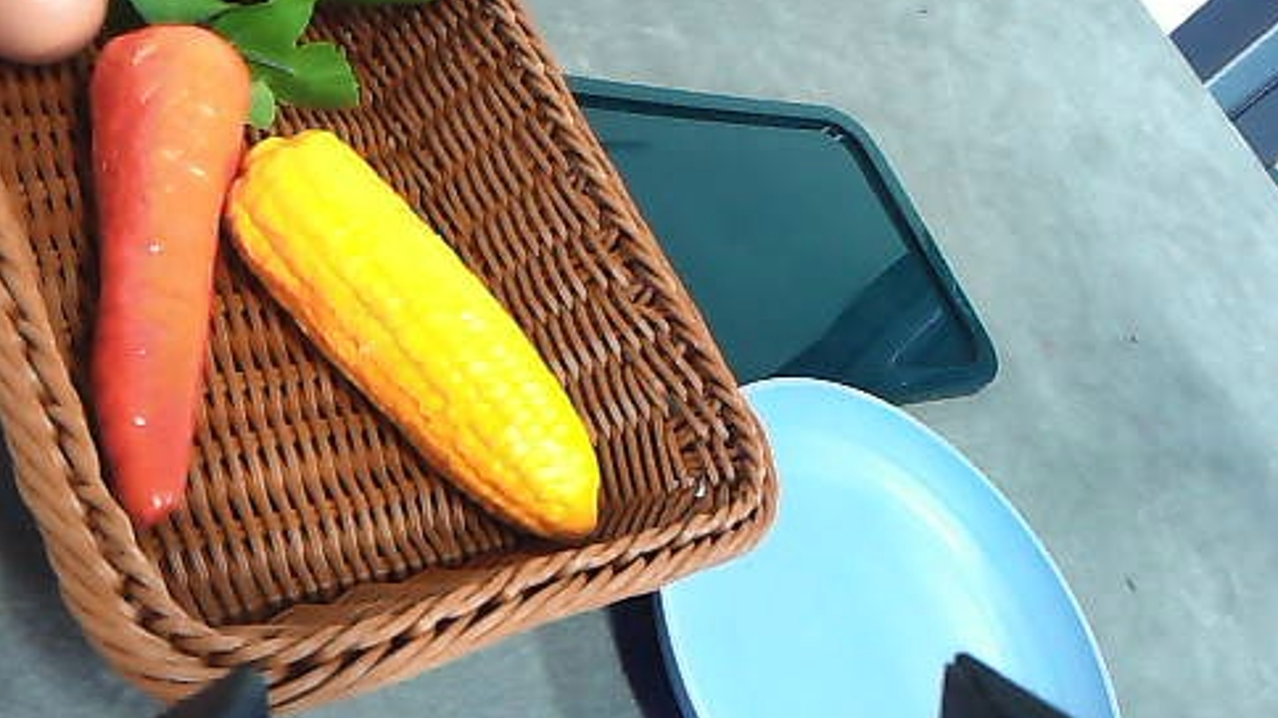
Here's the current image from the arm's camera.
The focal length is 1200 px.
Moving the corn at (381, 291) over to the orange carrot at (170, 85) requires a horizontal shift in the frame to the left.
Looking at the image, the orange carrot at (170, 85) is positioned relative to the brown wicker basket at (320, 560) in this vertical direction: up.
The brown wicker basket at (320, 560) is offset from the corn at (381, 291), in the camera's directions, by 0.01 meters left, 0.07 meters down and 0.01 meters back.
